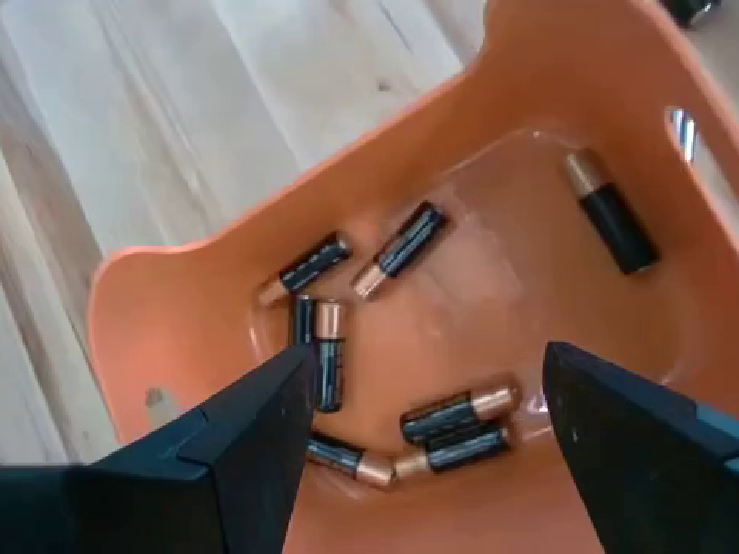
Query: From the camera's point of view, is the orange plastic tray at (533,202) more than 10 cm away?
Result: yes
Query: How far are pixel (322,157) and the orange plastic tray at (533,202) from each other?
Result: about 9.9 cm
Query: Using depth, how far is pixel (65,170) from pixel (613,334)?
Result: about 31.1 cm
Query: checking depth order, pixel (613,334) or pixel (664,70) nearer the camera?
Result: pixel (664,70)
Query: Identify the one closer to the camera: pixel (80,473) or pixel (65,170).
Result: pixel (80,473)
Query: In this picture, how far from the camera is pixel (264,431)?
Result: about 7.4 cm
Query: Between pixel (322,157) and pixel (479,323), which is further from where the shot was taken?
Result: pixel (322,157)
